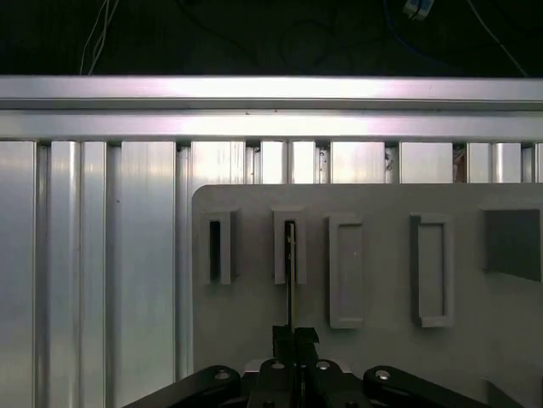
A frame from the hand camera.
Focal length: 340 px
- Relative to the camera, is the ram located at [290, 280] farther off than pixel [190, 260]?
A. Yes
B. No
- B
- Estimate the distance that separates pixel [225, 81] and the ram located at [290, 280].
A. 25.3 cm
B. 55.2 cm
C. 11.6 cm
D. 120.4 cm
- C
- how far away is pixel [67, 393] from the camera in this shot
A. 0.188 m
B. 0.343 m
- A
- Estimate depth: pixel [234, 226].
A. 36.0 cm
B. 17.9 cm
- B
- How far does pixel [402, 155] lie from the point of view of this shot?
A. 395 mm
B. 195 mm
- B
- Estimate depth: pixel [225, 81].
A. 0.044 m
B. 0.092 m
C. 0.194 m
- C
